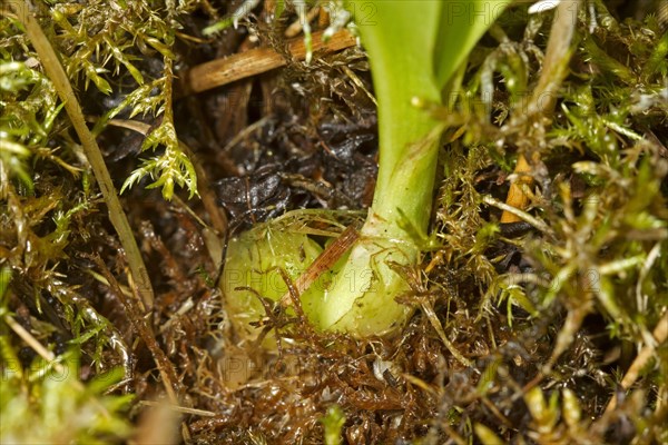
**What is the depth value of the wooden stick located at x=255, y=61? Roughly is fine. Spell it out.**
nine centimetres

